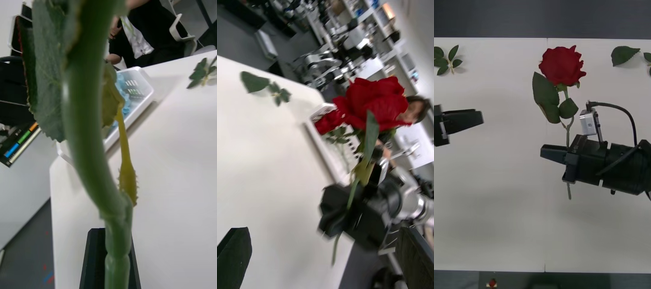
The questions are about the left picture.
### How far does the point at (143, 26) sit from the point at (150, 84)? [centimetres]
108.9 centimetres.

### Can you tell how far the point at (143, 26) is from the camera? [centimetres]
134.5 centimetres.

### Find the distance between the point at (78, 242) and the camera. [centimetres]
40.5 centimetres.

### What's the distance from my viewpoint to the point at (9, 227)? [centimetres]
250.1 centimetres.

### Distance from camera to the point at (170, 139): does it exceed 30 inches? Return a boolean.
False

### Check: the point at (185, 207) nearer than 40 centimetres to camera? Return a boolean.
True

